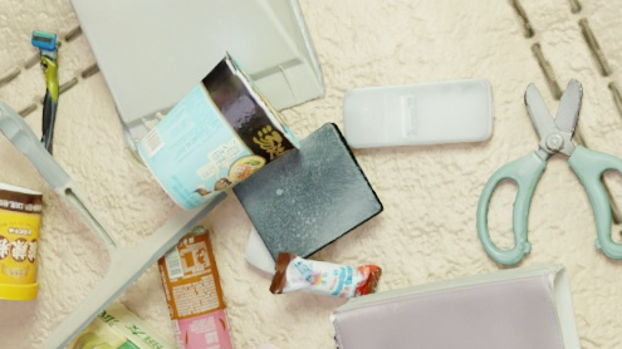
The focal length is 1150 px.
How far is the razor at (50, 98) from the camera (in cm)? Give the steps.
Opposite edges: (46, 31), (46, 151)
Physical span across the view ≈ 12.5 cm
Apparent span = 151 - 31 = 120 px
Depth = focal length × physical span / apparent span = 1150 × 12.5 / 120 = 119.8 cm
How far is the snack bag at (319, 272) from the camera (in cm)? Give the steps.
Opposite edges: (274, 272), (378, 279)
Physical span across the view ≈ 9.8 cm
Apparent span = √((378 - 274)² + (279 - 272)²) = 104 px
Depth = focal length × physical span / apparent span = 1150 × 9.8 / 104 = 108.4 cm
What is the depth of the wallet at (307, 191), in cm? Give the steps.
Opposite edges: (254, 229), (359, 164)
Physical span across the view ≈ 11.5 cm
Apparent span = √((359 - 254)² + (229 - 164)²) = 123 px
Depth = focal length × physical span / apparent span = 1150 × 11.5 / 123 = 107.5 cm
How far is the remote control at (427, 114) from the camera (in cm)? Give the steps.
Opposite edges: (343, 119), (493, 110)
Physical span across the view ≈ 13.5 cm
Apparent span = √((493 - 343)² + (119 - 110)²) = 150 px
Depth = focal length × physical span / apparent span = 1150 × 13.5 / 150 = 103.5 cm
